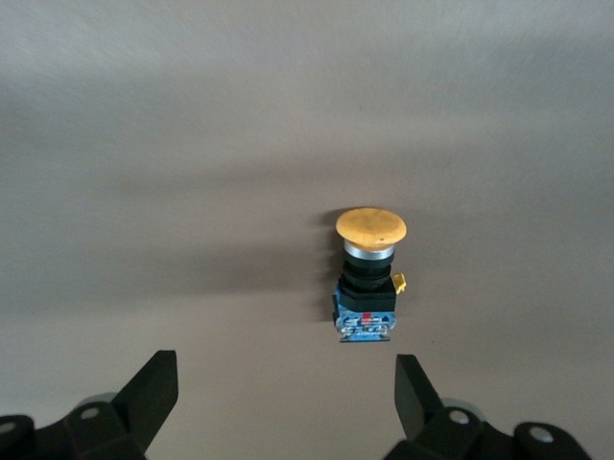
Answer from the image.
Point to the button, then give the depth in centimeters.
369,279, 21 cm
